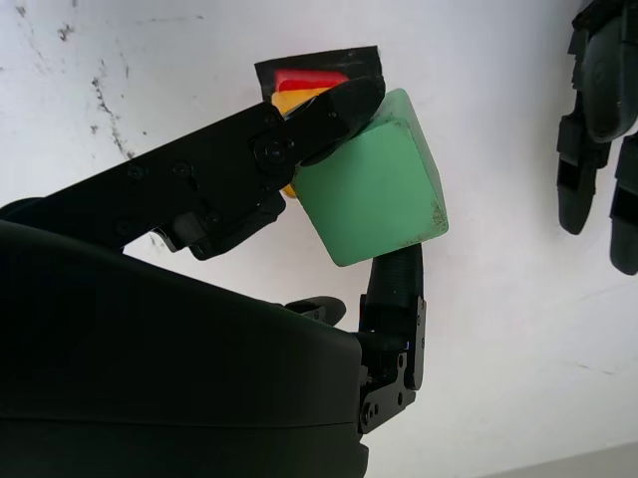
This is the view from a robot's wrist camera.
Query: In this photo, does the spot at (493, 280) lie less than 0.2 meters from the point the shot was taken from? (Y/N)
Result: N.
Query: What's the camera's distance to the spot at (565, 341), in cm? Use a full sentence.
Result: The distance between the lens and the spot at (565, 341) is 45.5 centimeters.
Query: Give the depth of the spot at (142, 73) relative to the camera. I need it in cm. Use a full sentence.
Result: The distance from the camera to the spot at (142, 73) is 26.0 centimeters.
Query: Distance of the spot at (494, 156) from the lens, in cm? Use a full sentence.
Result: The depth of the spot at (494, 156) is 32.6 centimeters.
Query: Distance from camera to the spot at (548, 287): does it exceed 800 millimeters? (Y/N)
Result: N.
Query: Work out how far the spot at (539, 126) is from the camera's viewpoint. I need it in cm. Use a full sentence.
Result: From the viewpoint of this photo, the spot at (539, 126) is 31.9 centimeters away.
